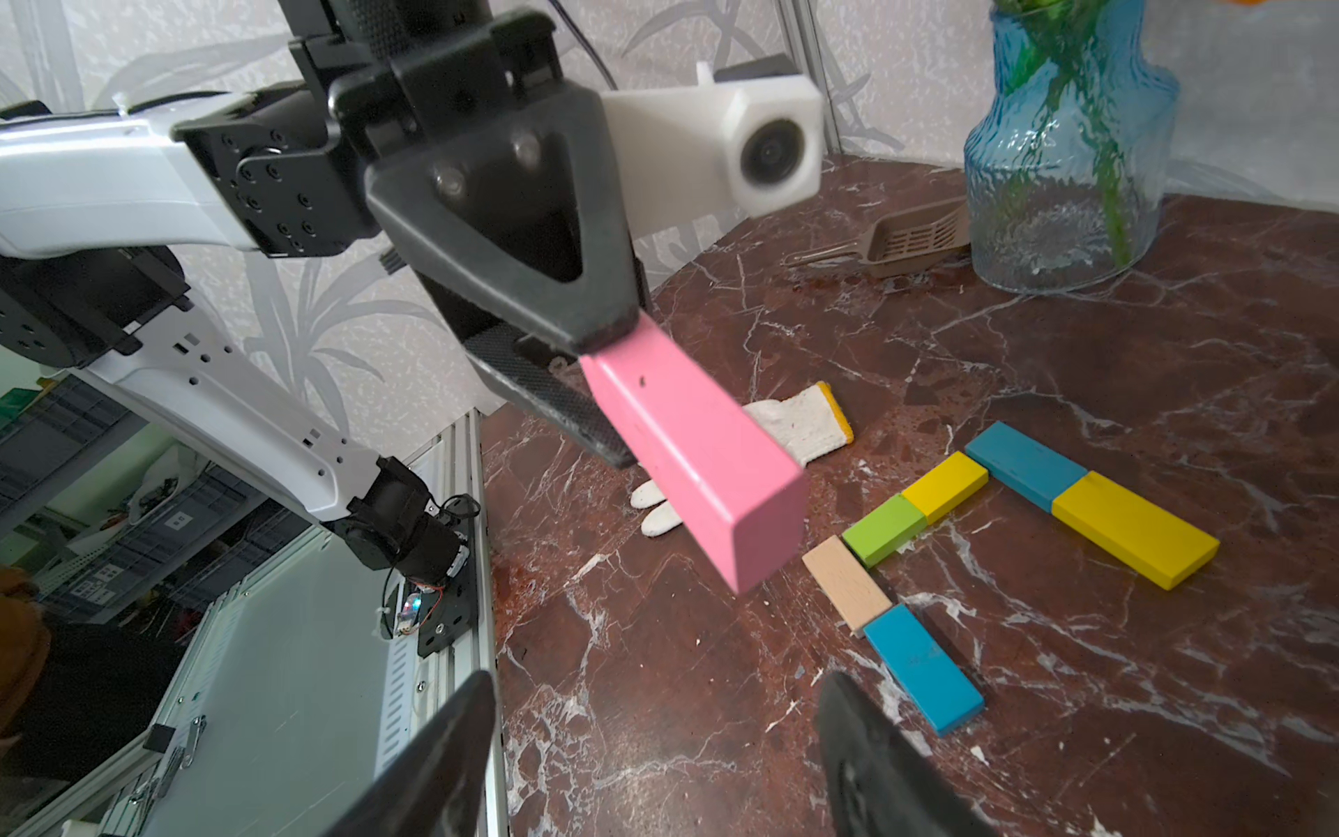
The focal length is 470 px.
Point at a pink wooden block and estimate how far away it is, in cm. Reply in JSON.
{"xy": [732, 483], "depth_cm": 7.3}
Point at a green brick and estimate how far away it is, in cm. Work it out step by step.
Pixel: (895, 521)
Endpoints: (854, 552), (916, 507)
Apparent span = √((916 - 854)² + (552 - 507)²) = 77 px
Real span ≈ 5.2 cm
Depth = focal length · real span / apparent span = 470 · 5.2 / 77 = 31.7 cm
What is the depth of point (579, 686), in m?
0.381
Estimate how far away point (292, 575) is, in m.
0.748
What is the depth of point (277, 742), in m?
0.512
